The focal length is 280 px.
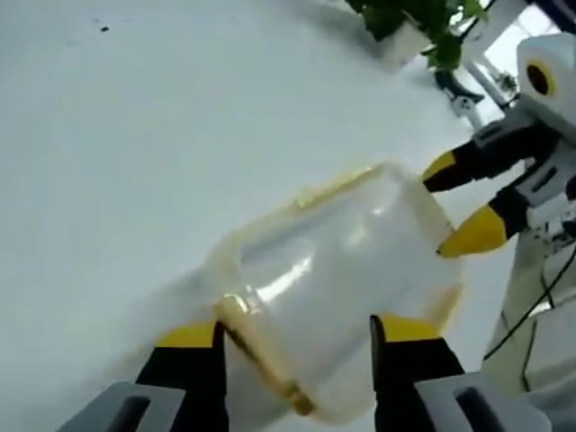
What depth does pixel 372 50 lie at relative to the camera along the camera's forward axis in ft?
1.767

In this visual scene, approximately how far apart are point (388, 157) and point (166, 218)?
27.8 centimetres

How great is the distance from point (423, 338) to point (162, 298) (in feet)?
0.484

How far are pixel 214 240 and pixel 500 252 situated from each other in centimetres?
46.4

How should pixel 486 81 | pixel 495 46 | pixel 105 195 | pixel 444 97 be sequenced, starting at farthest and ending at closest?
pixel 495 46 → pixel 486 81 → pixel 444 97 → pixel 105 195

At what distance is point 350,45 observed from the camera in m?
0.490

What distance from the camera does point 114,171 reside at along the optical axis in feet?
0.581

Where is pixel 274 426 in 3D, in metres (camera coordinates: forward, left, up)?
(0.146, 0.010, -0.141)

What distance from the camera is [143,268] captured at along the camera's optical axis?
0.526 feet

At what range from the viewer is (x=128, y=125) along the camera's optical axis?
0.650 ft

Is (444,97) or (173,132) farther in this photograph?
(444,97)

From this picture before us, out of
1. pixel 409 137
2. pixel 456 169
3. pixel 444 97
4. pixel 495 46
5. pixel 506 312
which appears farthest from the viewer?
pixel 495 46

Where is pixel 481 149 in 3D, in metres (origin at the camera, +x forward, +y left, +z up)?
(0.179, -0.155, 0.050)

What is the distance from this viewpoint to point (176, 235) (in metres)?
0.181

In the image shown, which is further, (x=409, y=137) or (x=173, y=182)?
(x=409, y=137)

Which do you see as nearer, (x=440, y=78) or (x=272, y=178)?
(x=272, y=178)

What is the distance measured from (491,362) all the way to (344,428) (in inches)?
80.18

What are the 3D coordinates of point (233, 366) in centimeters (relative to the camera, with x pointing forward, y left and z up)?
(15.7, 3.5, -9.6)

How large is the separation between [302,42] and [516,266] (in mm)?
2913

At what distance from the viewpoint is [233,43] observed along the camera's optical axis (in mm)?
315

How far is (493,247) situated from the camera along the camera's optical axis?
14.5cm

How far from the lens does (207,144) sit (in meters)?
0.226

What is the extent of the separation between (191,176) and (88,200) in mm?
84
